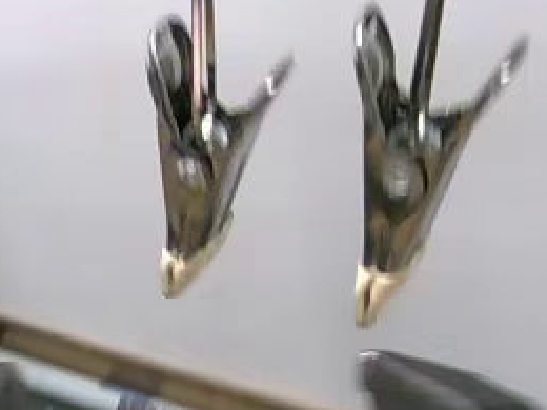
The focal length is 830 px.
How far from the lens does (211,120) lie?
174mm

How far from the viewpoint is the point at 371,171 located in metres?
0.186

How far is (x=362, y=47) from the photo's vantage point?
182 millimetres

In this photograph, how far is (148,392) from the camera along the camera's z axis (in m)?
1.296

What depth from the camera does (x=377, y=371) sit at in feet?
0.341

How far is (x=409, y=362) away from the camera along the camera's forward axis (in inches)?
3.99

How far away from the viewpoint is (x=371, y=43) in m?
0.182
